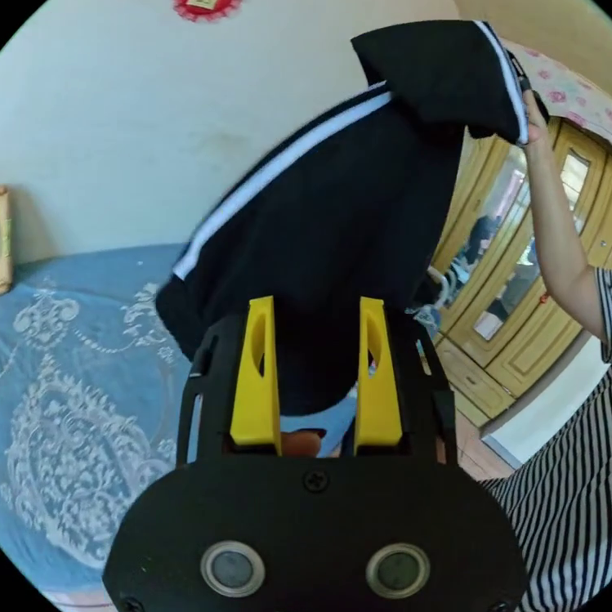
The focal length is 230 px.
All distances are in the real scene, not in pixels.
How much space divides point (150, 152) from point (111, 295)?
1.022m

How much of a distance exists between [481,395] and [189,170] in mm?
4256

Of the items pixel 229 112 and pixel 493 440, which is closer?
pixel 229 112

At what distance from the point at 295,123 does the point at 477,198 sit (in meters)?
1.975

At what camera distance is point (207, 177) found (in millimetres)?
1612

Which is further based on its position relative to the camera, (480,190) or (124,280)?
(480,190)

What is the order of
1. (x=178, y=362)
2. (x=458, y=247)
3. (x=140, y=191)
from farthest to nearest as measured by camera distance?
(x=458, y=247)
(x=140, y=191)
(x=178, y=362)

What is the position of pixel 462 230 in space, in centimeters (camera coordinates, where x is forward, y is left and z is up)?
(210.4, -170.9, 83.4)

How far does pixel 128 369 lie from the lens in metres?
0.856

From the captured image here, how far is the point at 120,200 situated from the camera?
1.261 metres

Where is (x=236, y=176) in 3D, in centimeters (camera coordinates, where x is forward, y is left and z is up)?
(175.2, 60.3, 111.2)

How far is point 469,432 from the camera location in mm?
2352

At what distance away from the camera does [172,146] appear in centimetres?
127.7

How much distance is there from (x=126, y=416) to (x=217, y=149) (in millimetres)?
1853

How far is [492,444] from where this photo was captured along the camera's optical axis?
221.2 centimetres

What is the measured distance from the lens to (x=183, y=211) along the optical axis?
165.8 centimetres

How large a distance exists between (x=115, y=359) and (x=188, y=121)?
1.613 m

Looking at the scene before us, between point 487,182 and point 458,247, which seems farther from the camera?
point 458,247

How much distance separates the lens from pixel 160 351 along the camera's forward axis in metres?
1.005

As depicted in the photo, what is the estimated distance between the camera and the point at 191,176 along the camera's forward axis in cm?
151.6

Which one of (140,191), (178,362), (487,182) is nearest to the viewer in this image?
(178,362)

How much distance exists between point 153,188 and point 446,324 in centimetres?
341.6

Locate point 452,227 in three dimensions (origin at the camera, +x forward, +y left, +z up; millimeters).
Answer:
(2135, -1597, 868)
